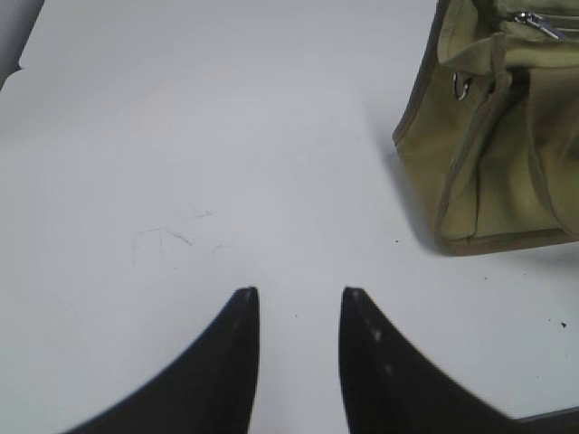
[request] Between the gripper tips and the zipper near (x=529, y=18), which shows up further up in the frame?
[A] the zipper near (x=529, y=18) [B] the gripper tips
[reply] A
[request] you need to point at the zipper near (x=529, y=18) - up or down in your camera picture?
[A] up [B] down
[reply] A
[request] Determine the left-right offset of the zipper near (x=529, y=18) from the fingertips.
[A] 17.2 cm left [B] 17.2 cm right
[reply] B
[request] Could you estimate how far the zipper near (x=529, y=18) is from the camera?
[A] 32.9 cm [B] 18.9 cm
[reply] A
